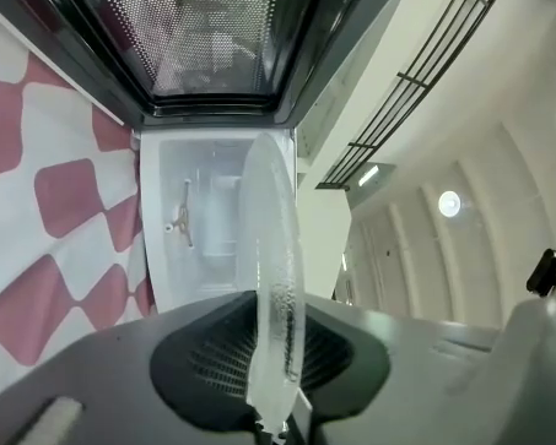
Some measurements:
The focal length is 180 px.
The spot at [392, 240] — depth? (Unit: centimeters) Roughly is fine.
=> 476
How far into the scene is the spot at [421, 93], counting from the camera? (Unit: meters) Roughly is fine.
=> 1.90
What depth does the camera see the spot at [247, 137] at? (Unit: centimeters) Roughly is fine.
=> 25
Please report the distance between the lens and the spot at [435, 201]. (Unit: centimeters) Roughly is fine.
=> 367
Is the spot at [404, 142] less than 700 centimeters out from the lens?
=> Yes
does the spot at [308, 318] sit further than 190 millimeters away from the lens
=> No
